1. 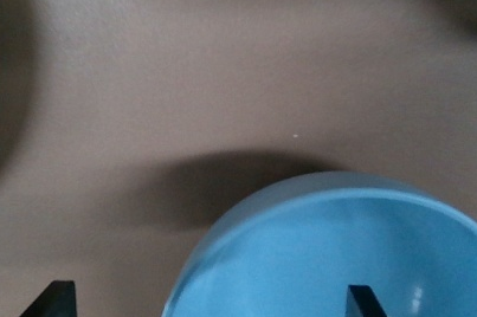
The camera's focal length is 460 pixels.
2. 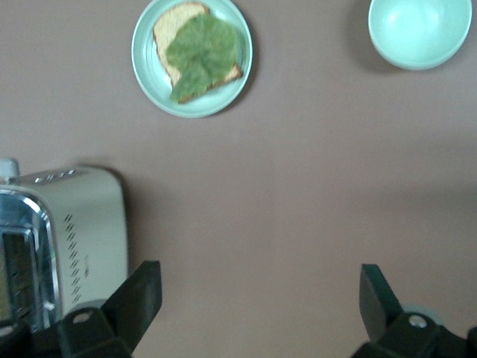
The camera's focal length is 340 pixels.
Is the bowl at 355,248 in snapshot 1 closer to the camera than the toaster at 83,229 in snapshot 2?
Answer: Yes
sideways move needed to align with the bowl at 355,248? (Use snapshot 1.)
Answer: 6.4 centimeters to the right
